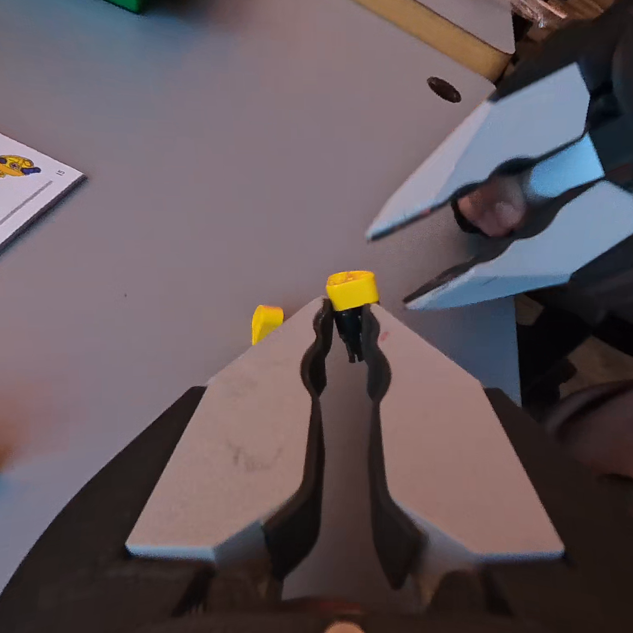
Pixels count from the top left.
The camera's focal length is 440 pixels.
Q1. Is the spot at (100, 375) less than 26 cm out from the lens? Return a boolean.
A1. True

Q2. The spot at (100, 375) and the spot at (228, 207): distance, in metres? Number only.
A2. 0.107

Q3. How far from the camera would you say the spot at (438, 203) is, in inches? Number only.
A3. 5.9

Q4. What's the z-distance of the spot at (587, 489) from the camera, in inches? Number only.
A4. 2.7

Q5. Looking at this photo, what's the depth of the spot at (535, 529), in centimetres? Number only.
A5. 6.2

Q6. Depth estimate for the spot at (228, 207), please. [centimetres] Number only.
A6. 23.1

